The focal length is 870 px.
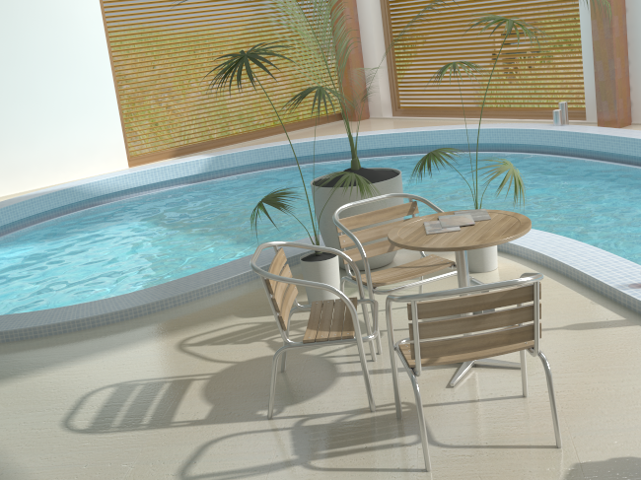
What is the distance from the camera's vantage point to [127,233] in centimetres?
965

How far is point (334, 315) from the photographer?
4.35 m

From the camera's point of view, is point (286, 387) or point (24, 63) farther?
point (24, 63)

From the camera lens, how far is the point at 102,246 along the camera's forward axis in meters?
9.16

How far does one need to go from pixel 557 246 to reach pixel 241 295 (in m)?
2.19

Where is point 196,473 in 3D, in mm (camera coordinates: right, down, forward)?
(-520, 982, 3749)

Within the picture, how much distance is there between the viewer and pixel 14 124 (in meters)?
11.4

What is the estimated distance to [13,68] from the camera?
11287 mm

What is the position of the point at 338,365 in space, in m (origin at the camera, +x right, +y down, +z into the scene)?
(0.10, 0.66, 4.66)

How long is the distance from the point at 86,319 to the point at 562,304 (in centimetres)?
302

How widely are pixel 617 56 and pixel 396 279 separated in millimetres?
6926

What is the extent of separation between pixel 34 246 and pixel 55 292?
2.07 meters

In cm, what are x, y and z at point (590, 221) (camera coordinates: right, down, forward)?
(239, -17, 769)

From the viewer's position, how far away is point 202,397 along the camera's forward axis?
449cm

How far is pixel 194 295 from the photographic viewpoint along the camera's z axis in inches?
239

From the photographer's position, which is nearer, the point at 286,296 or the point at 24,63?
the point at 286,296

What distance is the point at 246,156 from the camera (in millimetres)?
12337

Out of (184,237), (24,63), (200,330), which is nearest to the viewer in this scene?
(200,330)

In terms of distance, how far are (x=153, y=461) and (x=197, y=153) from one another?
9.52 meters

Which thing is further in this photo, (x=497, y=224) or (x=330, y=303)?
(x=330, y=303)

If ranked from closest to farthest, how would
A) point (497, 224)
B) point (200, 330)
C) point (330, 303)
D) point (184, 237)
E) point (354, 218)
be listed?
point (497, 224), point (330, 303), point (354, 218), point (200, 330), point (184, 237)

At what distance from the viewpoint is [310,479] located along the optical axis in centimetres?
358

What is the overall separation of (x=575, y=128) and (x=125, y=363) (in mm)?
7195
